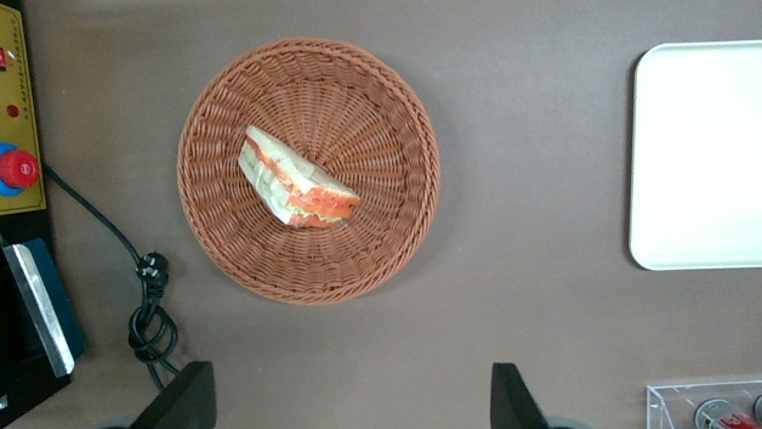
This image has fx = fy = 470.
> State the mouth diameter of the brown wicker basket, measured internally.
272 millimetres
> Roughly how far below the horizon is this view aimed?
83 degrees
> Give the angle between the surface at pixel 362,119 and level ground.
2 degrees
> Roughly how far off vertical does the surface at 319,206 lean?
24 degrees
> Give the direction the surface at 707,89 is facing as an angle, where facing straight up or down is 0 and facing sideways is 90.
0 degrees
